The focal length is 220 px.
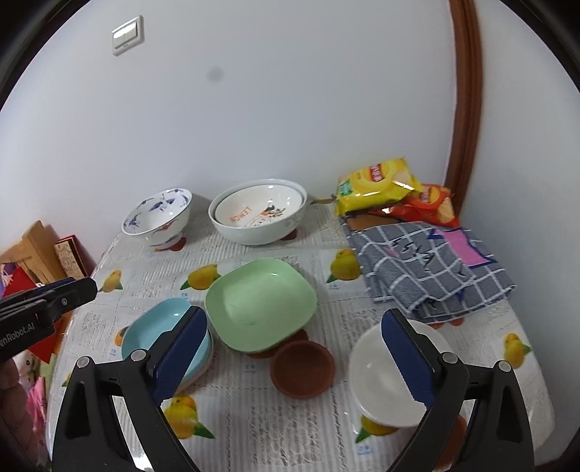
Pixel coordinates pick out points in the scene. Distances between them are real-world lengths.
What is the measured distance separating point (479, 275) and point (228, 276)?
1.367 ft

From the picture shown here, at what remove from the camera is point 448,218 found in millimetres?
368

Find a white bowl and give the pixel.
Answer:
(390, 374)

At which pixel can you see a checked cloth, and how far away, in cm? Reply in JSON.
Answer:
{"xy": [428, 267], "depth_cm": 31.3}

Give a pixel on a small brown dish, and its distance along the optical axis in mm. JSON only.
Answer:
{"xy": [302, 369], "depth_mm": 229}

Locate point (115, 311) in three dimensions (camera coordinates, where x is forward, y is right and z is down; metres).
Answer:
(0.310, -0.339, 0.121)

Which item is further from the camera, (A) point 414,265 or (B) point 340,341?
(A) point 414,265

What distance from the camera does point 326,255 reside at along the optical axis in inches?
15.12

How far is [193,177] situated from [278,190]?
0.214 metres

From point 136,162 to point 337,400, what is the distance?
25.21 inches

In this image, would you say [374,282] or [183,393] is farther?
[374,282]

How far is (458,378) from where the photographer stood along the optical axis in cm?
5.1

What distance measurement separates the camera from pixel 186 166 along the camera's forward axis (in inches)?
18.39

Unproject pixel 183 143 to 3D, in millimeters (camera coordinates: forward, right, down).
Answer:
(432, -258, -240)

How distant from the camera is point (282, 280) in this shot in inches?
13.91

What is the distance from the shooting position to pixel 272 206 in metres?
0.499

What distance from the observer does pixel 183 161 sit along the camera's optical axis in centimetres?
45.8

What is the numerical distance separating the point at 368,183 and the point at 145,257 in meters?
0.506

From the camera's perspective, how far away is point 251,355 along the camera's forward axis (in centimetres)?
26.3

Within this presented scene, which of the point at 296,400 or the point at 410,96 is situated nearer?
the point at 296,400
